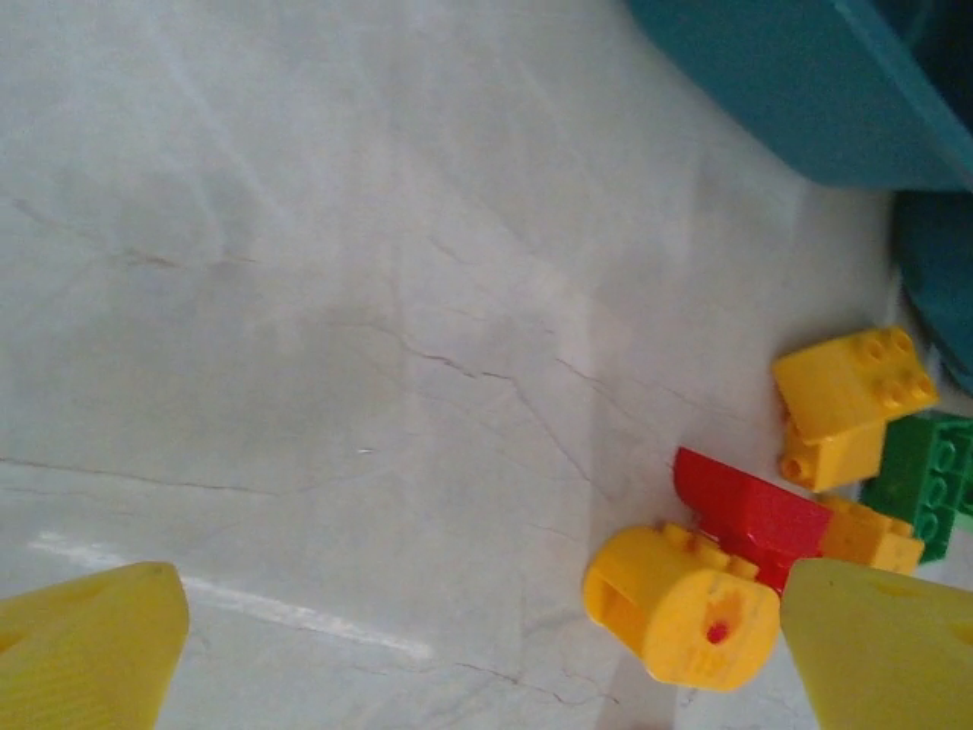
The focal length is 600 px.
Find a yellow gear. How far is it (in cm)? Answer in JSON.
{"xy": [675, 599], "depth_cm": 17.5}
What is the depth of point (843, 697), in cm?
7.9
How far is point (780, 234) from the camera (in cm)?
20.8
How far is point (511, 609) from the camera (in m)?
0.189
